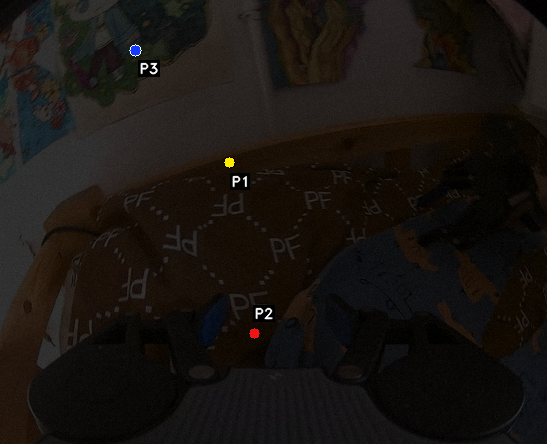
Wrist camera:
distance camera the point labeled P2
Measured from the camera, the point labeled P2 is 189 mm away.

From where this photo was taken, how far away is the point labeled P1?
The depth at the point labeled P1 is 328 mm.

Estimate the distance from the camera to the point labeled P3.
Along the camera's viewing axis, the point labeled P3 is 247 mm out.

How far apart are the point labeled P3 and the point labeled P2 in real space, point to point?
The Euclidean distance from the point labeled P3 to the point labeled P2 measures 398 mm.

